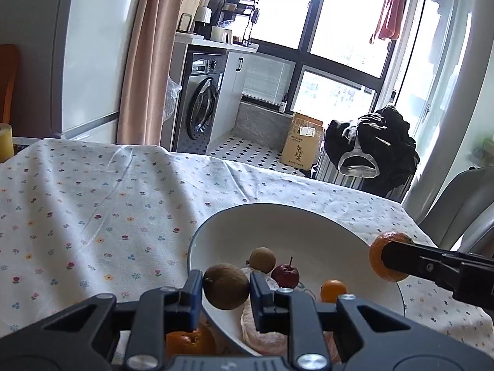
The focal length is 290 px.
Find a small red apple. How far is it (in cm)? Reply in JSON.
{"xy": [285, 275], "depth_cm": 25.0}
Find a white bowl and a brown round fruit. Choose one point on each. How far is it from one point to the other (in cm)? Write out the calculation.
White bowl: at (324, 250), depth ≈ 30.3 cm
Brown round fruit: at (225, 282), depth ≈ 13.6 cm
Offset in the image plane ≈ 10.8 cm
Depth offset = 30.3 - 13.6 = 16.7 cm
Distance = sqrt(offset in the image plane^2 + depth offset^2) = sqrt(10.8^2 + 16.7^2) = 19.9 cm
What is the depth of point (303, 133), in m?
2.33
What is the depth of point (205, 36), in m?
1.68
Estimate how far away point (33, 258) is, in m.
0.22
